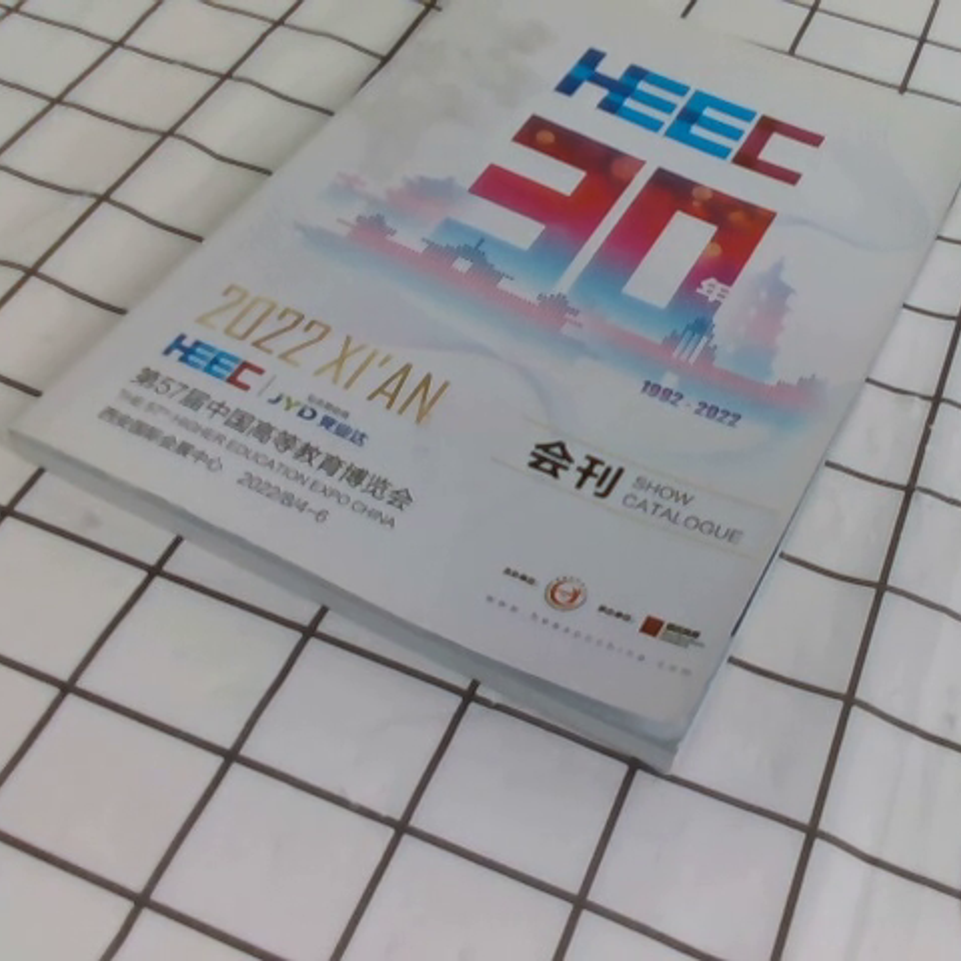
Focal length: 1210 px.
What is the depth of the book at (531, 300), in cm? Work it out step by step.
Actual span ≈ 21.6 cm
Endpoints: (277, 174), (827, 448)
Span in pixels = √((827 - 277)² + (448 - 174)²) = 614 px
Depth = focal length · actual span / span in pixels = 1210 · 21.6 / 614 = 42.6 cm
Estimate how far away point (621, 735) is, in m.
0.33
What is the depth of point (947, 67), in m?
0.51
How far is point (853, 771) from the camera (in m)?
0.34
